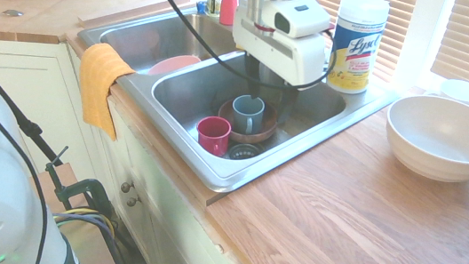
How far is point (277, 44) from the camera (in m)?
0.52
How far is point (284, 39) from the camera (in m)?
0.48
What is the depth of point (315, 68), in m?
0.48
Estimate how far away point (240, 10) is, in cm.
57.7
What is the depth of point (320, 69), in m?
0.49
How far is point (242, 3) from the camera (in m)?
0.57
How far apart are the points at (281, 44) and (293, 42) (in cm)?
4.5
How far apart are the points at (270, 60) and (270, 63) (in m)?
0.006
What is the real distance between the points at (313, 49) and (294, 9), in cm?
5.9
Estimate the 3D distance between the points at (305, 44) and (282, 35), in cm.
3.8
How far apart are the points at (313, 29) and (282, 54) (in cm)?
6.6
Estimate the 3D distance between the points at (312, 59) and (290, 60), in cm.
3.7
